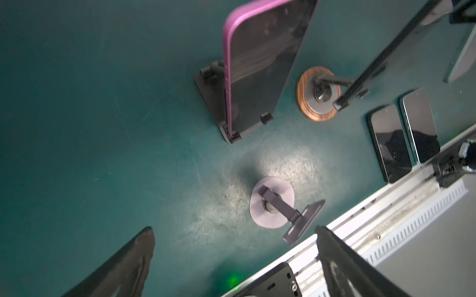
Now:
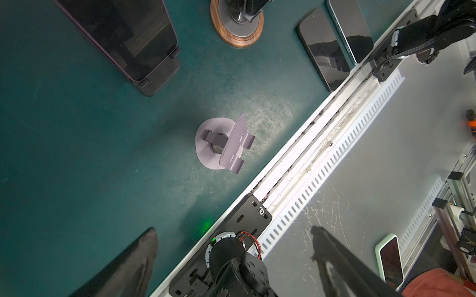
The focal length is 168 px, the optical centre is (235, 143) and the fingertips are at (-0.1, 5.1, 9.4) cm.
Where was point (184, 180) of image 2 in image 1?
[231, 227]
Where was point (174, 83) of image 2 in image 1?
[250, 137]
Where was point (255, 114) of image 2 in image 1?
[311, 184]
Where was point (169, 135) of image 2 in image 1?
[231, 180]
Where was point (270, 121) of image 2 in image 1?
[323, 194]
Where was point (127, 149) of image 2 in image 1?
[194, 182]
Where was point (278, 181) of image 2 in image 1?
[316, 259]
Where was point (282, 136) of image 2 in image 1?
[330, 212]
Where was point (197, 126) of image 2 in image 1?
[258, 180]
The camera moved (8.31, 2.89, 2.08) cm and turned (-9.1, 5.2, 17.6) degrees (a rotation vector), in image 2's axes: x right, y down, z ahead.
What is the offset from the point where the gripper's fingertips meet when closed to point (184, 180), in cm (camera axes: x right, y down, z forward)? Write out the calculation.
Same point in image 1: (231, 227)
Lens distortion: small
Without the rotation = (231, 227) rotated by (9.1, -5.2, -17.6) degrees = (237, 196)
Shift in x = 237 - 184 = 53 px
Pixels from centre = 237 - 235 = 2 px
Depth = (focal length × move right - pixels from centre × move ahead) / shift = (168 × 8.31 - 2 × 2.08) / 53 = (1396.08 - 4.16) / 53 = 1391.92 / 53 = 26.3 cm
Right of the camera ≈ -8.0 cm
Down from the camera ≈ 5.5 cm
From the fingertips = (right, down, depth) - fingertips = (-8.0, 5.5, 26.3) - (-0.1, 5.1, 9.4) = (-7.9, 0.4, 16.9) cm
Between the fingers? no
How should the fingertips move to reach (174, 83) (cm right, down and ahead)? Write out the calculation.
Same point in image 1: (250, 137)
Lens distortion: small
Without the rotation = (250, 137) rotated by (9.1, -5.2, -17.6) degrees = (228, 108)
Shift in x = 228 - 174 = 54 px
Pixels from centre = 228 - 235 = -7 px
Depth = (focal length × move right - pixels from centre × move ahead) / shift = (168 × 8.31 - (-7) × 2.08) / 54 = (1396.08 - (-14.56)) / 54 = 1410.64 / 54 = 26.1 cm
Right of the camera ≈ -9.5 cm
Down from the camera ≈ -8.7 cm
From the fingertips = (right, down, depth) - fingertips = (-9.5, -8.7, 26.1) - (-0.1, 5.1, 9.4) = (-9.4, -13.8, 16.7) cm
Between the fingers? no
